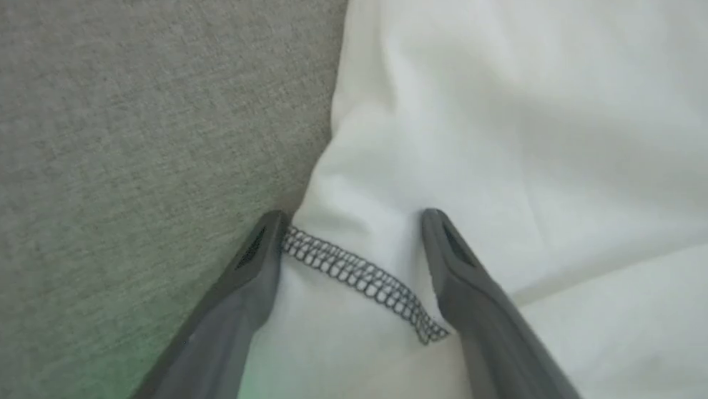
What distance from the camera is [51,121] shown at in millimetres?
75

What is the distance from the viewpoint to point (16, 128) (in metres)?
0.071

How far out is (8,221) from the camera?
70 millimetres

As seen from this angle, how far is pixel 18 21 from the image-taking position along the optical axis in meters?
0.072

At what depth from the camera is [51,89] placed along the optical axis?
74 millimetres

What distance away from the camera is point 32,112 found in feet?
0.238

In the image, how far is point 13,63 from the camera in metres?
0.071

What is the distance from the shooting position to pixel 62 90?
0.075 metres

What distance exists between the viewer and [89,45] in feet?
0.252
